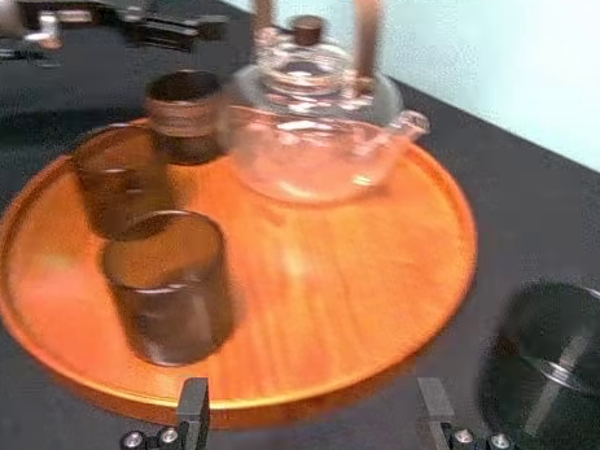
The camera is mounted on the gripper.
What depth would a depth sensor at the camera report for pixel (5, 418)? Roughly is fine. It's 25 cm away.
Under 20 cm from the camera, pixel (239, 100)? No.
depth check: pixel (417, 31) vs pixel (268, 204), which is farther It's pixel (417, 31).
Pixel (528, 30) farther than pixel (403, 415) by? Roughly is fine. It's 20 cm deeper.
Quick one: depth of pixel (563, 388)? Roughly is fine. 21 cm, roughly.
I need the actual distance from pixel (239, 100) to pixel (528, 30), not the on-screen one. Roughly is fine. Just about 26 cm.
